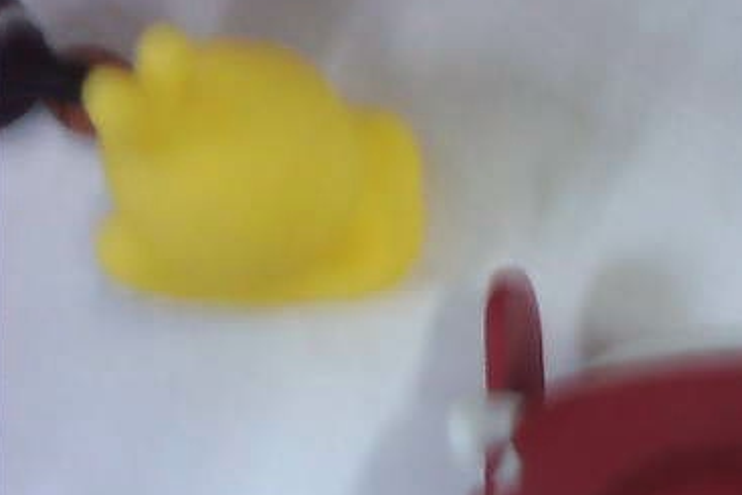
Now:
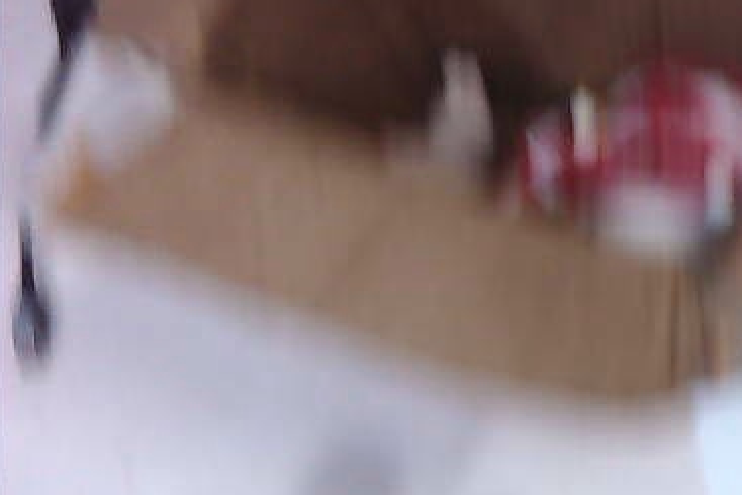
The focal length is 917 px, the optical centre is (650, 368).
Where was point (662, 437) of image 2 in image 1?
out of view
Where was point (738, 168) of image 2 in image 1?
out of view
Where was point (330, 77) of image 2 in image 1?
out of view
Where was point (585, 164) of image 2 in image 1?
out of view
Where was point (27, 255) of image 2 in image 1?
out of view
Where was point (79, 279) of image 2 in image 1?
out of view
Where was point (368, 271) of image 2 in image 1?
out of view
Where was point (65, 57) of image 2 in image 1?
out of view
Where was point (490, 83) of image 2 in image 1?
out of view
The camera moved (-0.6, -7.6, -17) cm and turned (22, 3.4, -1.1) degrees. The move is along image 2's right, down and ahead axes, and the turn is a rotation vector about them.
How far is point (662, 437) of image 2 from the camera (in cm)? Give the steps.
Match in image 1: out of view, so can't triangulate
Depth ≈ 37.7 cm
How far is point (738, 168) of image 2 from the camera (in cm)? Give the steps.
Match in image 1: out of view, so can't triangulate
Depth ≈ 28.4 cm
